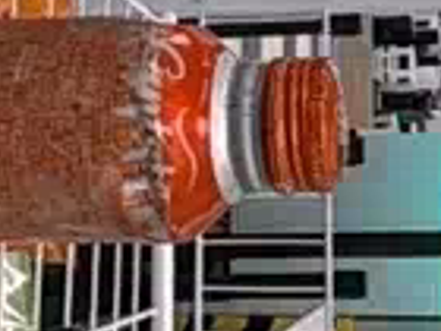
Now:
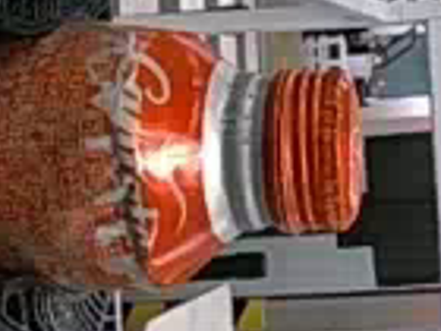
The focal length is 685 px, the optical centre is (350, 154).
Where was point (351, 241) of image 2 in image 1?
out of view
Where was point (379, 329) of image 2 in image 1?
out of view
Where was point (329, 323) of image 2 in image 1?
out of view
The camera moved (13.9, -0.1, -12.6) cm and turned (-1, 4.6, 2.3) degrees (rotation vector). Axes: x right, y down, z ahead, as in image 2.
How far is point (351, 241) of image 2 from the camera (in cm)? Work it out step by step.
Match in image 1: out of view, so can't triangulate
Estimated depth: about 141.7 cm
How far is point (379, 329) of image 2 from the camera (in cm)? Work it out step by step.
Match in image 1: out of view, so can't triangulate
Estimated depth: about 214.6 cm
